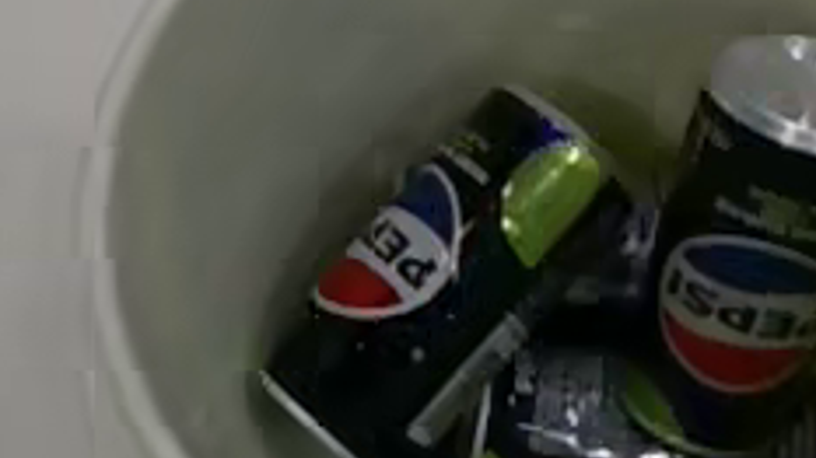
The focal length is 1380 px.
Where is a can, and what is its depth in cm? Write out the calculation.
Location: (471, 253)
Endpoints: (314, 432), (577, 128)
Apparent size = √((577 - 314)² + (432 - 128)²) = 402 px
Actual size ≈ 10.4 cm
Depth = focal length · actual size / apparent size = 1380 · 10.4 / 402 = 35.7 cm
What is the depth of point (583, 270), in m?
0.371
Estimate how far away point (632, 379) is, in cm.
38.8
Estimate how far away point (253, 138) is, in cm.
35.4
